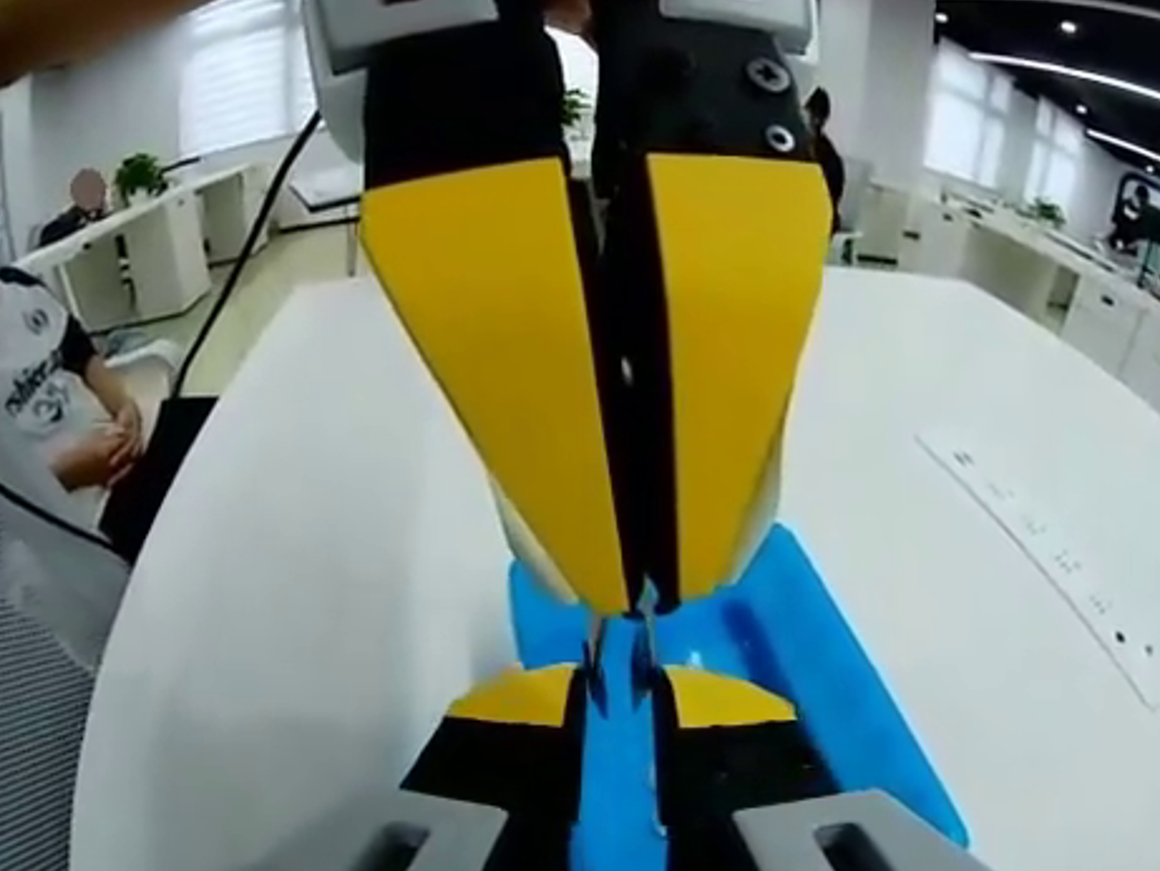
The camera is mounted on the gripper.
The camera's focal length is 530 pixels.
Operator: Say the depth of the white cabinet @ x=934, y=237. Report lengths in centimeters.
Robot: ~261.3 centimetres.
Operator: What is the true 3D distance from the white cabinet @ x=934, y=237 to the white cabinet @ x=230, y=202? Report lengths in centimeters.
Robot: ~472.7 centimetres.
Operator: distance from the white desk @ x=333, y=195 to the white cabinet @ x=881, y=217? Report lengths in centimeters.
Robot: ~378.1 centimetres.
